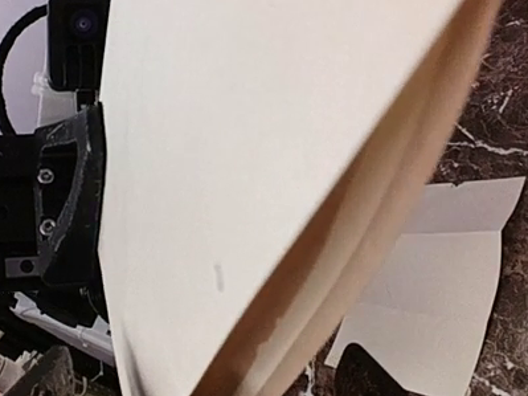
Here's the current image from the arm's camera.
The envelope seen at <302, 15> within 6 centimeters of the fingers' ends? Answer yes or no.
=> no
